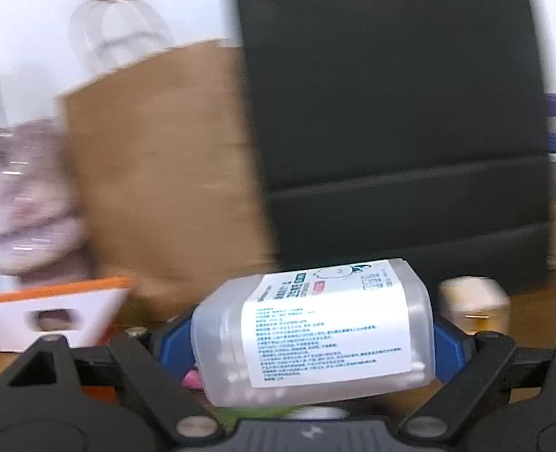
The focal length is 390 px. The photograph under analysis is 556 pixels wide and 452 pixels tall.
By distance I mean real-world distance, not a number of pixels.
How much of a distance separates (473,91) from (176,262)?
1.034ft

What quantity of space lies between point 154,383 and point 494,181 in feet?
0.989

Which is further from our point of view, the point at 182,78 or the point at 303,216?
the point at 182,78

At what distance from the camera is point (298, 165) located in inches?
11.96

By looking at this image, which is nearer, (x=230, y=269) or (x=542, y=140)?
(x=542, y=140)

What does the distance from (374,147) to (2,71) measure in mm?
507

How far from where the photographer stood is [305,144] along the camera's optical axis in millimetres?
299

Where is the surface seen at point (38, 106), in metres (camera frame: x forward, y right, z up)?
(0.430, -0.321, 0.154)

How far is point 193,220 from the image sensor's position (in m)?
0.372

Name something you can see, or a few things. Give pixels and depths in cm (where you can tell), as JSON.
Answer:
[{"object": "black paper bag", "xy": [391, 104], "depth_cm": 28.1}, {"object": "brown paper bag", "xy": [166, 167], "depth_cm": 36.6}, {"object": "small white charger", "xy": [472, 303], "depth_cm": 25.7}, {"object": "clear plastic container", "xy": [318, 328]}]

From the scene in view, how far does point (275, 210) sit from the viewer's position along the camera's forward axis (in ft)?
1.037

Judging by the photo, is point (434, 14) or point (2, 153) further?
point (2, 153)

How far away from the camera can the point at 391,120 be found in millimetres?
284

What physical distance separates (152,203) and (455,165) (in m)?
0.283

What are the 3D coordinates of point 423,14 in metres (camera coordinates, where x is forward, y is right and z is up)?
(0.254, 0.109, 0.163)

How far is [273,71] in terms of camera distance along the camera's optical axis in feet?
0.934

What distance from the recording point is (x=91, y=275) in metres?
0.442

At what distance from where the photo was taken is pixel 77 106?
38.1cm
